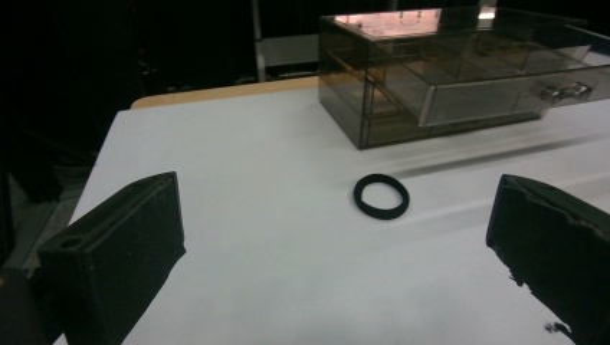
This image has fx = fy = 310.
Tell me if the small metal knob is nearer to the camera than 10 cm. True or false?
False
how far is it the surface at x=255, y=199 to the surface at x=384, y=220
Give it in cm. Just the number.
10.6
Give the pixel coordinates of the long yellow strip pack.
Not in view
